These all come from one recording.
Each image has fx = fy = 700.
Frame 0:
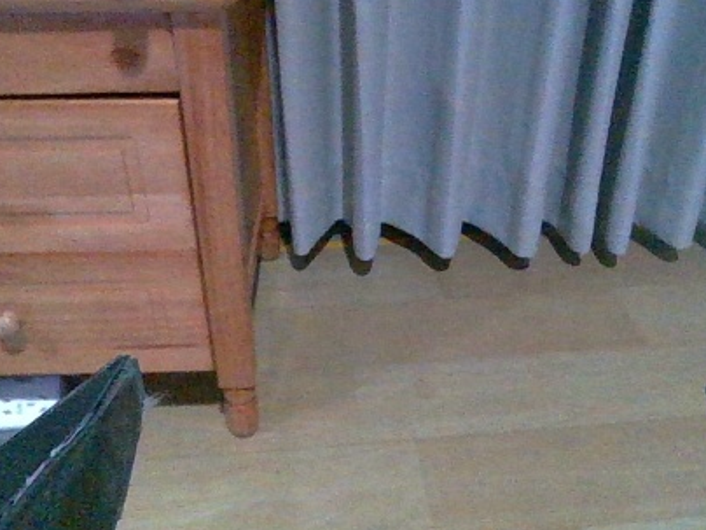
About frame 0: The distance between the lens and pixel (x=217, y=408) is 34.1 inches.
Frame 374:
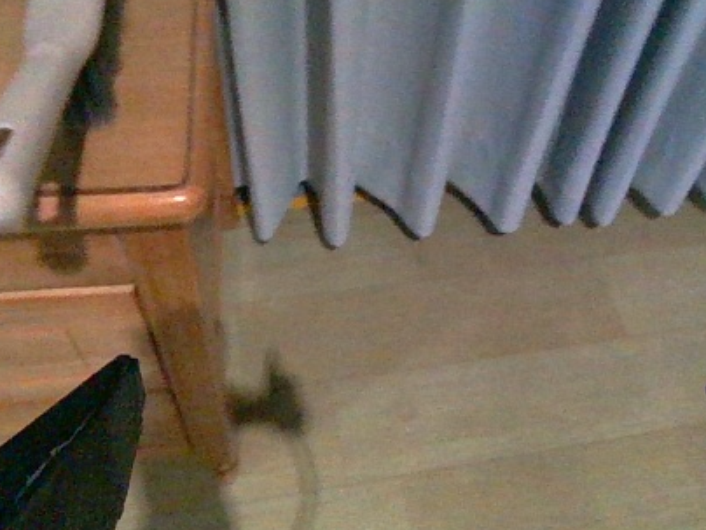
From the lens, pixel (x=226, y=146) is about 33.0 inches away.
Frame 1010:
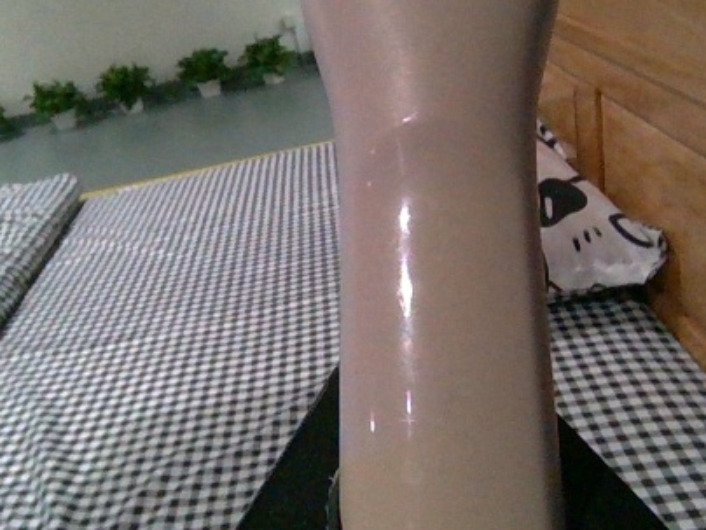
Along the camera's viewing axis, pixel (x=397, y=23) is 3.2 inches out.
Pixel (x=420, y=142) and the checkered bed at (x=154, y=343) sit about 41.4 inches from each other.
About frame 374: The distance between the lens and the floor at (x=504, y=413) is 34.0 inches.
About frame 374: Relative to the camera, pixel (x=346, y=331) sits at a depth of 36.3 inches.
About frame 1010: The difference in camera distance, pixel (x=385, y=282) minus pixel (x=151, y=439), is -31.5 inches.
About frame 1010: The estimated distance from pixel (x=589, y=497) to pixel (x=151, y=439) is 34.1 inches.
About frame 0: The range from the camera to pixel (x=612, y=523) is 28.4 inches.
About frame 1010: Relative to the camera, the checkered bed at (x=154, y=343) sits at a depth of 42.3 inches.
